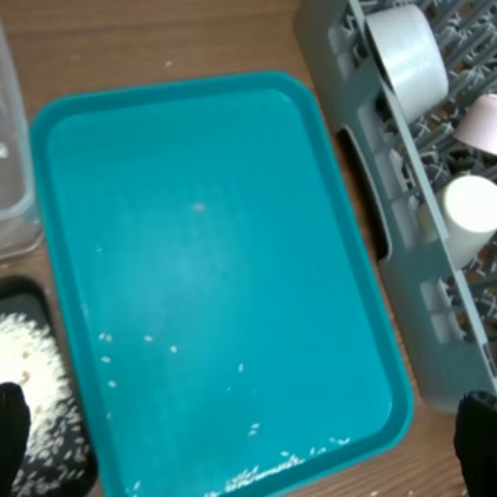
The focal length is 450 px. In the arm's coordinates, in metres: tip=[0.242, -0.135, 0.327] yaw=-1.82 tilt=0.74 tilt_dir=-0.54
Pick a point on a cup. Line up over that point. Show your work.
Cup: at (401, 39)
Where the gripper would land: (150, 373)
Offset right in the picture ≈ 0.203 m
Offset up in the picture ≈ 0.299 m
Picture right, in the arm's axes = (cos(yaw), sin(yaw)) = (cos(-1.82), sin(-1.82)) = (-0.247, -0.969)
Picture up, in the arm's axes = (-sin(yaw), cos(yaw)) = (0.969, -0.247)
Move = offset right × picture right + offset up × picture up = 0.203 × (-0.247, -0.969) + 0.299 × (0.969, -0.247) = (0.240, -0.271) m
Goal = tip + move = (0.242, -0.135) + (0.240, -0.271) = (0.482, -0.406) m
Distance to move = √(0.240² + (-0.271)²) = 0.362 m
Lined up already (within 0.02 m)? 0.362 ≥ 0.02, so no
